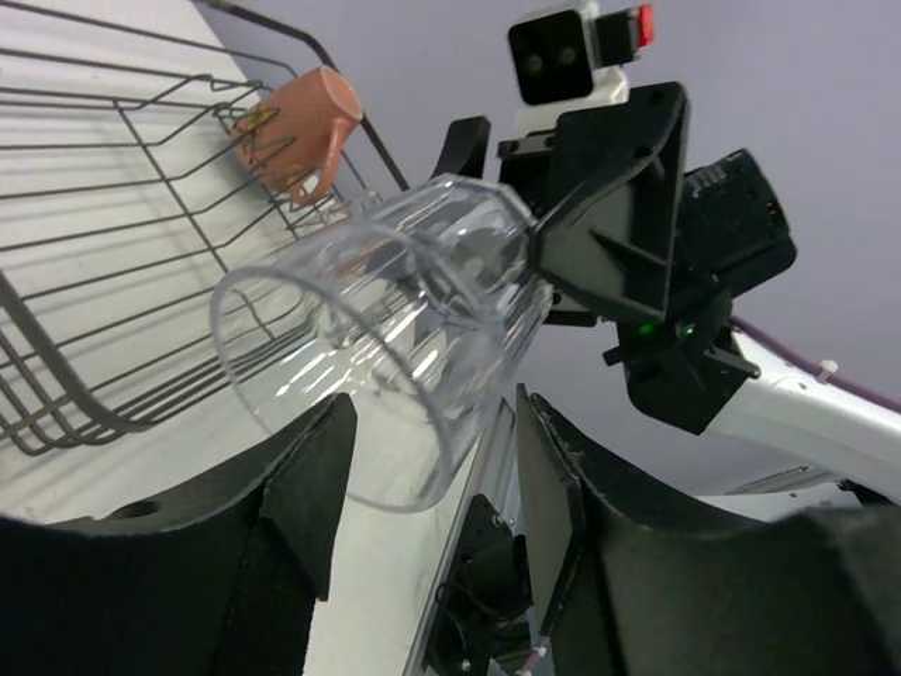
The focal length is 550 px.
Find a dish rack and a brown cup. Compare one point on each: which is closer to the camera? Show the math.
Dish rack: at (133, 204), depth ≈ 40.3 cm
Brown cup: at (292, 134), depth ≈ 47.7 cm
Comparison: 40.3 < 47.7
Answer: dish rack
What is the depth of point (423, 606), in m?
0.47
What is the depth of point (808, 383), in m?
0.35
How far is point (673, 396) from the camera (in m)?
0.33
